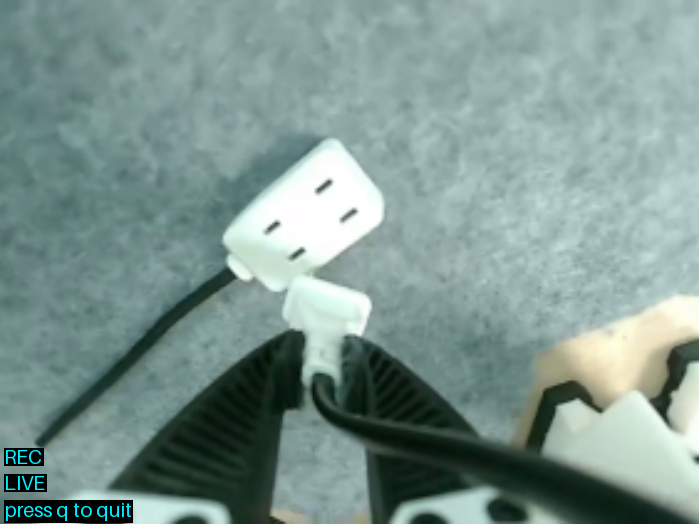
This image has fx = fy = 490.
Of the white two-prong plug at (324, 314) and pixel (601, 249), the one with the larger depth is pixel (601, 249).
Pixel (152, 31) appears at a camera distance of 6 inches.
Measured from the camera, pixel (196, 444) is 4 inches away.
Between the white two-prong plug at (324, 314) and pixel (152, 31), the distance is 4 inches.
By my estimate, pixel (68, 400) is 8 inches from the camera.
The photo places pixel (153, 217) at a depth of 7 inches.
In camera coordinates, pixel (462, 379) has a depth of 8 inches.
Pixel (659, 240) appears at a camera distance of 7 inches.
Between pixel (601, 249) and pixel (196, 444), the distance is 6 inches.
